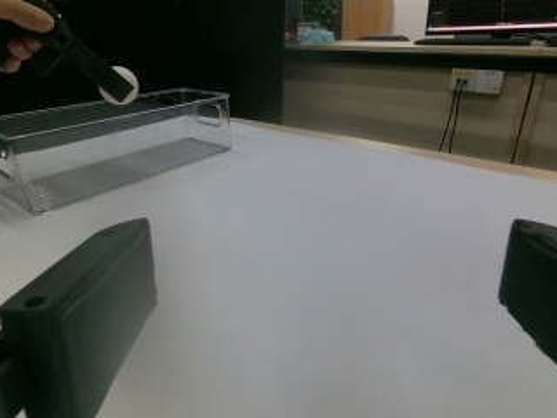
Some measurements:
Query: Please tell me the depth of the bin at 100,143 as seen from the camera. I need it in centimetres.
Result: ~37.4 centimetres
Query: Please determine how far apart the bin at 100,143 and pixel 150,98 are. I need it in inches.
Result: ~5.4 inches
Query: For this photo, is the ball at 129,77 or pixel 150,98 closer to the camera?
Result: The ball at 129,77
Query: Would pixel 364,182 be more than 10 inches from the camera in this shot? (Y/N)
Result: Y
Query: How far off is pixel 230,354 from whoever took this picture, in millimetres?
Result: ~197 millimetres
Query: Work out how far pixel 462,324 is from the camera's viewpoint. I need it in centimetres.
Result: ~20.7 centimetres
